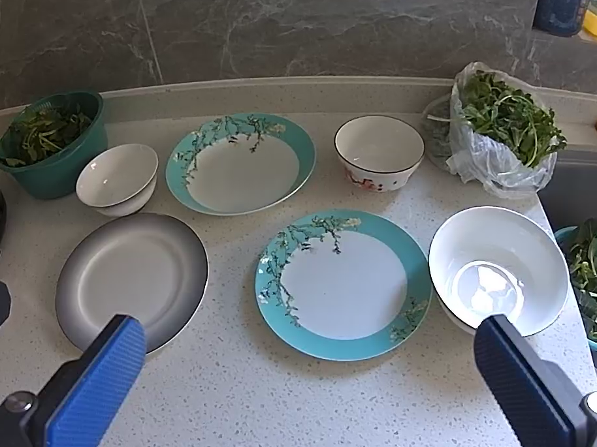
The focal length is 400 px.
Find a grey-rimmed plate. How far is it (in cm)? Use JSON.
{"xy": [145, 265], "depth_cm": 44.1}
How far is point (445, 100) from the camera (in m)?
0.54
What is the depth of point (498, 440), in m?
0.29
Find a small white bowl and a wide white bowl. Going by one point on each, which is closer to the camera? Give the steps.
Small white bowl: at (381, 150), depth ~ 52.2 cm
Wide white bowl: at (494, 262), depth ~ 42.8 cm
Compare the depths: 42.8 < 52.2
Closer: wide white bowl
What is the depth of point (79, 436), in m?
0.07
